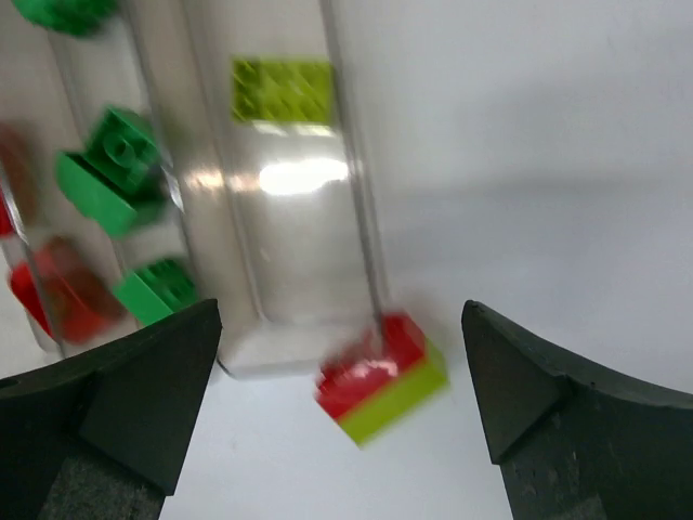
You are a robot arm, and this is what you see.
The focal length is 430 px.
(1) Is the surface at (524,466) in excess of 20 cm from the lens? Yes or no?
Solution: No.
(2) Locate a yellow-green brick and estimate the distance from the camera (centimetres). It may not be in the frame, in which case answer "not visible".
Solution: (282,89), 20.0 cm
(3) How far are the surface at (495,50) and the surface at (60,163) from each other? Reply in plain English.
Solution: Best guess: 22.3 cm.
